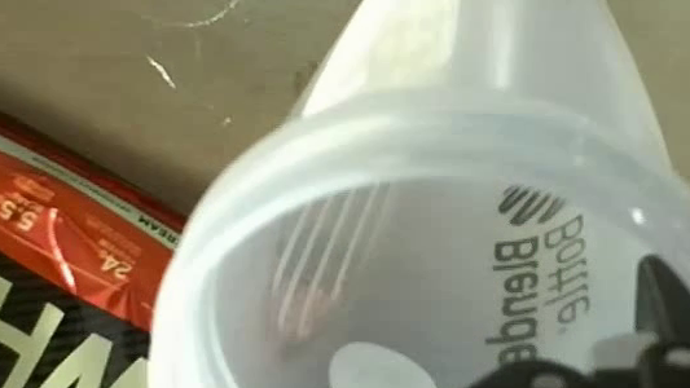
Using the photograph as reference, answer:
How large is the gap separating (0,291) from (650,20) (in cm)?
32.7

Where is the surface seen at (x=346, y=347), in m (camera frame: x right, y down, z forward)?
(0.001, 0.031, 0.192)

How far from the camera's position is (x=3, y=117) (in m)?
0.568

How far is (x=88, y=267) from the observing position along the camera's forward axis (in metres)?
0.516

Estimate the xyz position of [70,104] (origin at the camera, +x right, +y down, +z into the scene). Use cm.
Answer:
(-14.1, -4.7, 54.8)

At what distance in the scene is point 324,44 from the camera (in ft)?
1.560

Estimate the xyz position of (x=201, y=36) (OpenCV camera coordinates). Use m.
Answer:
(-0.067, -0.077, 0.492)

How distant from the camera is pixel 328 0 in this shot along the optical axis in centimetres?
45.7

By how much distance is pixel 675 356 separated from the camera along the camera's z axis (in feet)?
0.399

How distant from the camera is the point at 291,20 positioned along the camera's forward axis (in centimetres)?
47.1

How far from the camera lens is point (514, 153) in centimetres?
13.3

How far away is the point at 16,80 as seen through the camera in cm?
54.5

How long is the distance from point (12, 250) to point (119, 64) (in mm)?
106

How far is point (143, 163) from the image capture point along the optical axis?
0.567 meters

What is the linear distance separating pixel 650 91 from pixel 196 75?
23.0 centimetres
